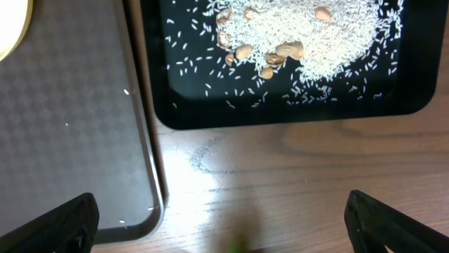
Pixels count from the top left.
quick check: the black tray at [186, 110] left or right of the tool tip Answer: left
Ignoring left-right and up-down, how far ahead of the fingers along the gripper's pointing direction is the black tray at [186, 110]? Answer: 7.4 in
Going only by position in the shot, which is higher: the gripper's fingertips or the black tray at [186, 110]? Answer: the black tray at [186, 110]
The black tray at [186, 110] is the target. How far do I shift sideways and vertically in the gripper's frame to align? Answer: left: 1.4 in; down: 1.3 in
